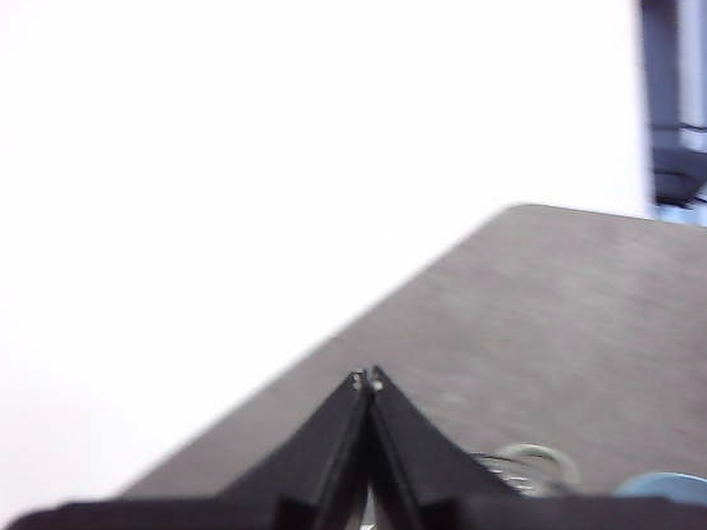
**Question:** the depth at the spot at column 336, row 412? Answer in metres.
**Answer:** I'd estimate 0.105m.

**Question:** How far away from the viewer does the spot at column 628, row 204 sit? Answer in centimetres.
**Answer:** Estimated at 163.3cm.

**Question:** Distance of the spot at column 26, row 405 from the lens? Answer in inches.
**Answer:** The spot at column 26, row 405 sits about 28.1in away.

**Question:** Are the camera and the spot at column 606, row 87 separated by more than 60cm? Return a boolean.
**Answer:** True

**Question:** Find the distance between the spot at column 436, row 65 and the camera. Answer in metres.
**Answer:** Close to 1.040m.

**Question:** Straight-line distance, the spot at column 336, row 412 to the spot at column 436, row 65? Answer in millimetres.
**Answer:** I'd say 1022mm.

